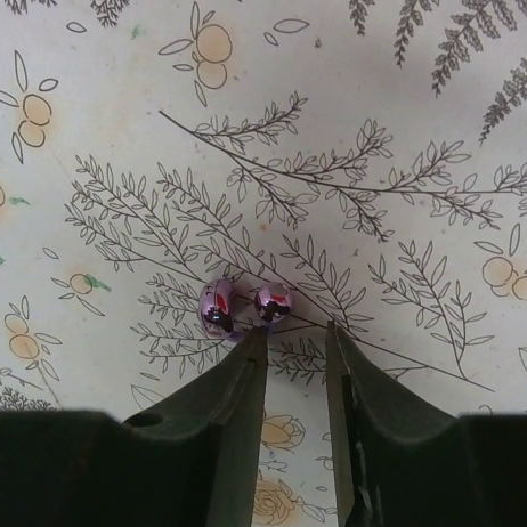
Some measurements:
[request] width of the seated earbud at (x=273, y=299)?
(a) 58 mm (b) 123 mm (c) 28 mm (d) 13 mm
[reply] (d) 13 mm
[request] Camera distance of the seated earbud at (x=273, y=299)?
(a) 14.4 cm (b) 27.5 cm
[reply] (a) 14.4 cm
